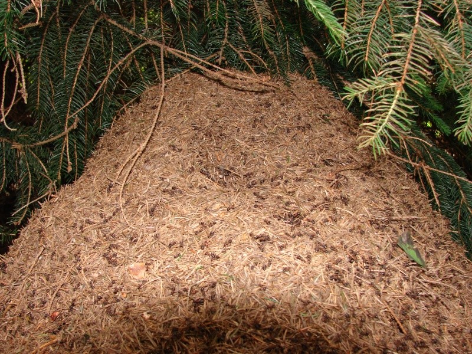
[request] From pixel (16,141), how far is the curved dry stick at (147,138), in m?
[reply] It comes to 0.217 meters.
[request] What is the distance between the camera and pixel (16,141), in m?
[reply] Close to 0.879 meters.
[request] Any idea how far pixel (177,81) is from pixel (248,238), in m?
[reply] Close to 0.344 meters.
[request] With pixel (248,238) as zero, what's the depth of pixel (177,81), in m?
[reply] It's 0.183 meters farther away.
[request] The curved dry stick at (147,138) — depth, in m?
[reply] Looks like 0.876 meters.
